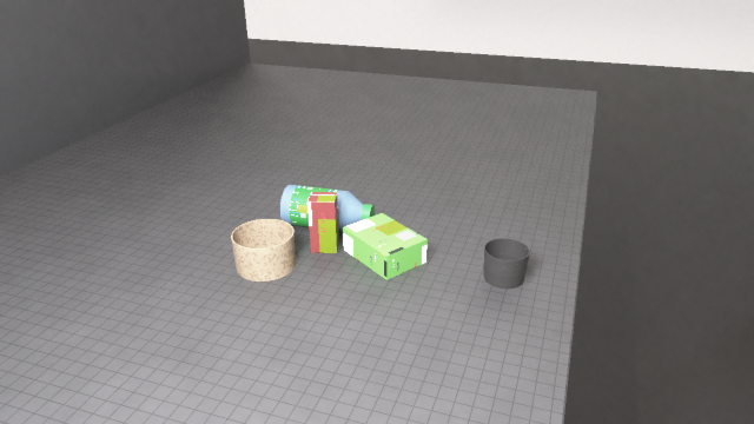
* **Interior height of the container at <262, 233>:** 4.5 cm
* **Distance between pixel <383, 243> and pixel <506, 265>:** 16.4 cm
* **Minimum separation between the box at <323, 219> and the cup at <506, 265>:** 20.6 cm
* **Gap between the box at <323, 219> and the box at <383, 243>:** 0.9 cm
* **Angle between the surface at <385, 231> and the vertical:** 90°
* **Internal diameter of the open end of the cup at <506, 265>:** 5.5 cm
